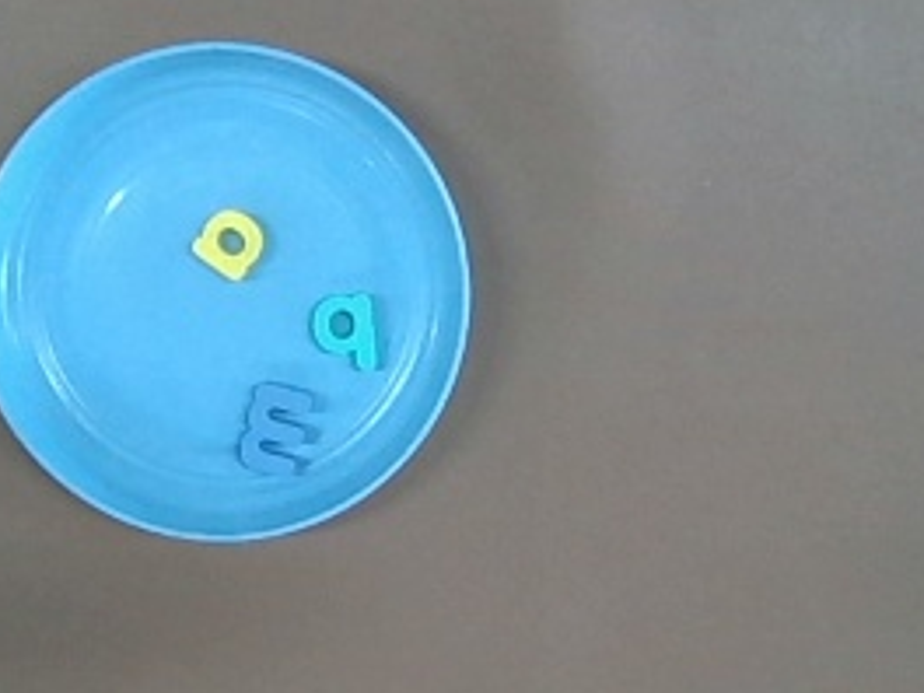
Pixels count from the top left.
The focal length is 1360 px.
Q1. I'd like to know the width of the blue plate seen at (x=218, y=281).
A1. approximately 19.7cm

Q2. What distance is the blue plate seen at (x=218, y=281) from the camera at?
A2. approximately 55.4cm

